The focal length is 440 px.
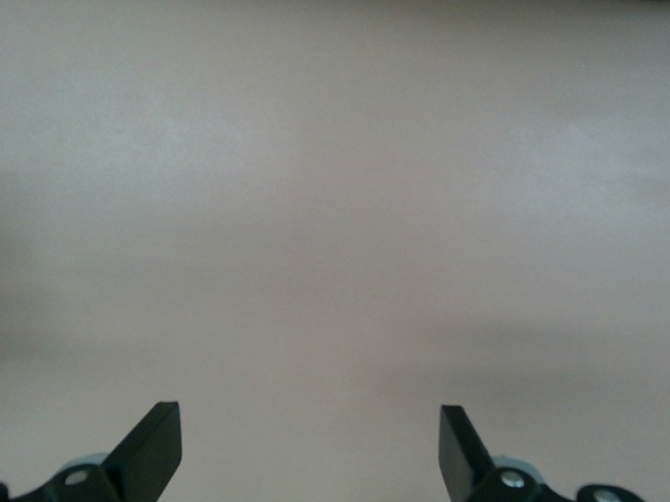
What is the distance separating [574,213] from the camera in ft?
1.93

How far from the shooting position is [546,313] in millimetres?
600

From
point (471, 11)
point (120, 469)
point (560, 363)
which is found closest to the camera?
point (120, 469)

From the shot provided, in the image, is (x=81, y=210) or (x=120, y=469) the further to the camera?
(x=81, y=210)

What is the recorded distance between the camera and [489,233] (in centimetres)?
59.0

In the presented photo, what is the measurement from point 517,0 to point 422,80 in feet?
0.52

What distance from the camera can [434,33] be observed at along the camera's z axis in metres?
0.57

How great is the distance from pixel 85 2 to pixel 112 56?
0.07 metres

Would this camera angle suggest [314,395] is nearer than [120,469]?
No

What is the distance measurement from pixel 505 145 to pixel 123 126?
0.50m

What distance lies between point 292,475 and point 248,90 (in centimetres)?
53.0

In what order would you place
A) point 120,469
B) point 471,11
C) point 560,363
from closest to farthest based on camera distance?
point 120,469
point 471,11
point 560,363

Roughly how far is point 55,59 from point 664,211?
2.717ft

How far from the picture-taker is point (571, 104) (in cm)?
57.4

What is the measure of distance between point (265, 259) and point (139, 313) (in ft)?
0.61

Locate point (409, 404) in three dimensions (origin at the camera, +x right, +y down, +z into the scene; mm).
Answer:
(104, 215, 612)

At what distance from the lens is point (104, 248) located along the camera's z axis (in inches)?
23.28

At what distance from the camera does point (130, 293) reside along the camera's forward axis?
1.959 ft

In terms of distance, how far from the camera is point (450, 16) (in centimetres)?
56.4

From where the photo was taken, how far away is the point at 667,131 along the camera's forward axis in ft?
1.89

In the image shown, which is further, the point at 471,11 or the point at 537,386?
the point at 537,386

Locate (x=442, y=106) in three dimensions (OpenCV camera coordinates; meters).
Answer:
(0.140, -0.189, 0.574)

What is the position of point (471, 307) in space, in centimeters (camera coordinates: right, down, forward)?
(18.7, 7.7, 59.9)
